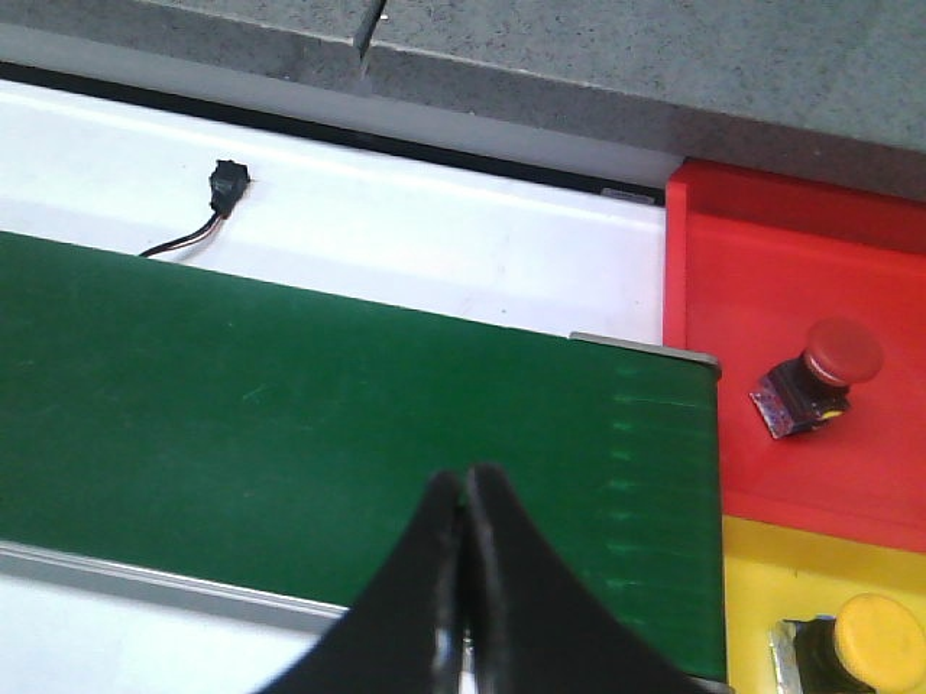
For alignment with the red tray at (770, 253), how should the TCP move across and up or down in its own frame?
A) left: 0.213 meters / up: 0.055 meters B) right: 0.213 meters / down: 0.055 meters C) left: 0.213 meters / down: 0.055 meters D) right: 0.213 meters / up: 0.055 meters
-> B
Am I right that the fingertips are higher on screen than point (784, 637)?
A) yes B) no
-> A
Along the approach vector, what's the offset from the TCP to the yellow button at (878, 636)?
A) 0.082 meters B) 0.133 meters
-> B
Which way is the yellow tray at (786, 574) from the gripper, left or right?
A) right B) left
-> A
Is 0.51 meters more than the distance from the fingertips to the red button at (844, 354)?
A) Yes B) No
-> A
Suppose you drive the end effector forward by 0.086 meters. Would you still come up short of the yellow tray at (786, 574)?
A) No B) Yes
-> B
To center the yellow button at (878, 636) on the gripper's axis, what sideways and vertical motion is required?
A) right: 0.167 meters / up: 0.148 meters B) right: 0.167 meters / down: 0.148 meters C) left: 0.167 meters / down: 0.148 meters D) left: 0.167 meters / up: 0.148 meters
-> B
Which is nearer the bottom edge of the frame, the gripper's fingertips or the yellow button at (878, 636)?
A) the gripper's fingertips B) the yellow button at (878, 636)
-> B
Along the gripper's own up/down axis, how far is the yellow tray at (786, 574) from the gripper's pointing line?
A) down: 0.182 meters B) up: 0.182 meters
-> A
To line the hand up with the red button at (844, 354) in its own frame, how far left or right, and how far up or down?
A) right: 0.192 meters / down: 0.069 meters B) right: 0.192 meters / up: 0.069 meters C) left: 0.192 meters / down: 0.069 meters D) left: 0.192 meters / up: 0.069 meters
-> A
